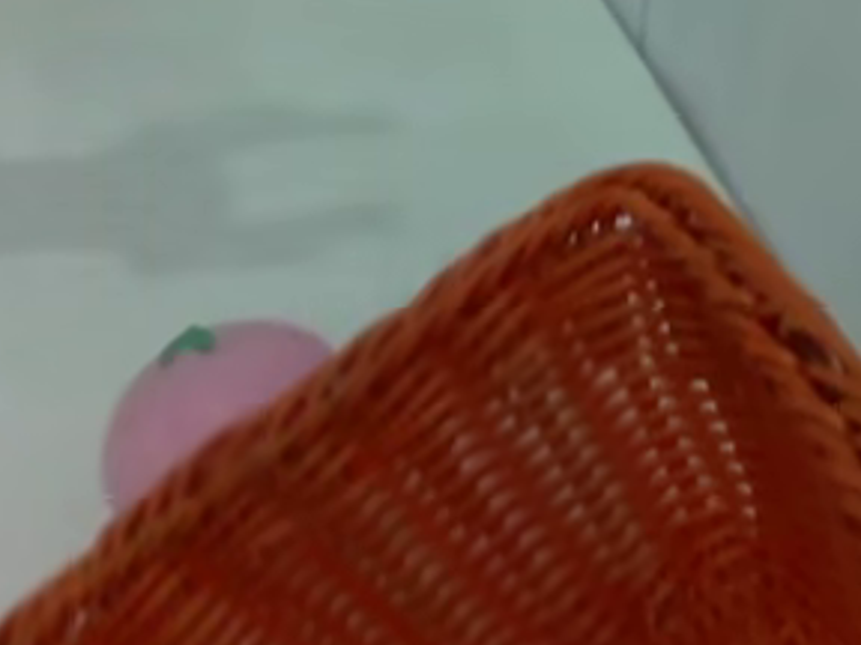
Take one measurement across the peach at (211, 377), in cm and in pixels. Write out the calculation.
Physical span ~ 5.9 cm
Edge pixels: (102, 459), (287, 322)
Span in pixels = sqrt((287 - 102)**2 + (459 - 322)**2) = 230 px
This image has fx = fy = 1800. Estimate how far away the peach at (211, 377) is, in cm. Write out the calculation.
Depth = focal length * physical span / span in pixels = 1800 * 5.9 / 230 = 46.2 cm
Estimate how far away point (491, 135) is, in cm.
68.9
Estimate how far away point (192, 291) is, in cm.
59.3
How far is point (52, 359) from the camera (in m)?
0.559
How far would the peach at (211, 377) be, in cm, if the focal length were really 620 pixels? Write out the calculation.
Depth = focal length * physical span / span in pixels = 620 * 5.9 / 230 = 15.9 cm
